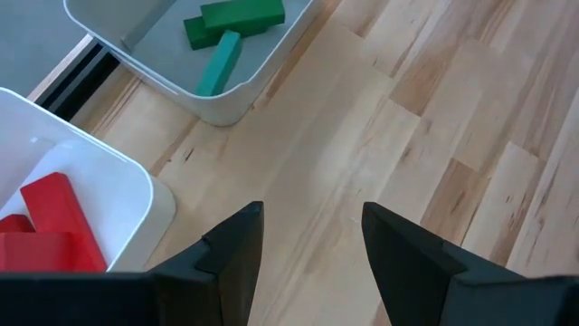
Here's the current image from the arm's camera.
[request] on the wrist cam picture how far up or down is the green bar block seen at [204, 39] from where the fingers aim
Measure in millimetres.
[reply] up: 73 mm
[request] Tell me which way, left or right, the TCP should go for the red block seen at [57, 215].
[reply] left
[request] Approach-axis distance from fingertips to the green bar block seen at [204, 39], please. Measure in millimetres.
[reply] 202 mm
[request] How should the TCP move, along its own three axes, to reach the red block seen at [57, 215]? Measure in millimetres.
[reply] left: 196 mm, down: 61 mm, forward: 106 mm
